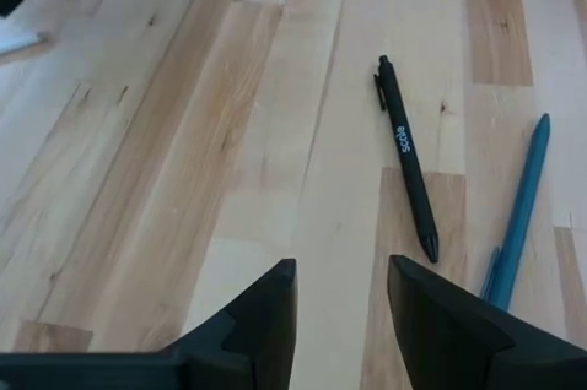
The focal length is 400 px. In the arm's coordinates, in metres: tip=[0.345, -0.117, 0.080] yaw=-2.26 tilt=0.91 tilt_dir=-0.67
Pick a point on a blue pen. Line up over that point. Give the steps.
Blue pen: at (517, 214)
Spot straight below the gripper: (333, 347)
Error right in the picture ≈ 0.099 m
Error up in the picture ≈ 0.064 m
Picture right, in the arm's axes = (cos(yaw), sin(yaw)) = (cos(-2.26), sin(-2.26)) = (-0.636, -0.772)
Picture up, in the arm's axes = (-sin(yaw), cos(yaw)) = (0.772, -0.636)
Move = error right × picture right + error up × picture up = 0.099 × (-0.636, -0.772) + 0.064 × (0.772, -0.636) = (-0.014, -0.117) m
Target = tip + move = (0.345, -0.117) + (-0.014, -0.117) = (0.331, -0.234) m
Length of the move = √((-0.014)² + (-0.117)²) = 0.118 m
Lined up to begin with (within 0.02 m)? 0.118 ≥ 0.02, so no
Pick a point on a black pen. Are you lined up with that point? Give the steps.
Black pen: at (407, 158)
Spot straight below the gripper: (333, 347)
Error right in the picture ≈ 0.046 m
Error up in the picture ≈ 0.100 m
Picture right, in the arm's axes = (cos(yaw), sin(yaw)) = (cos(-2.26), sin(-2.26)) = (-0.636, -0.772)
Picture up, in the arm's axes = (-sin(yaw), cos(yaw)) = (0.772, -0.636)
Move = error right × picture right + error up × picture up = 0.046 × (-0.636, -0.772) + 0.100 × (0.772, -0.636) = (0.048, -0.099) m
Target = tip + move = (0.345, -0.117) + (0.048, -0.099) = (0.393, -0.216) m
Length of the move = √(0.048² + (-0.099)²) = 0.110 m
Lined up (within 0.02 m)? 0.110 ≥ 0.02, so no
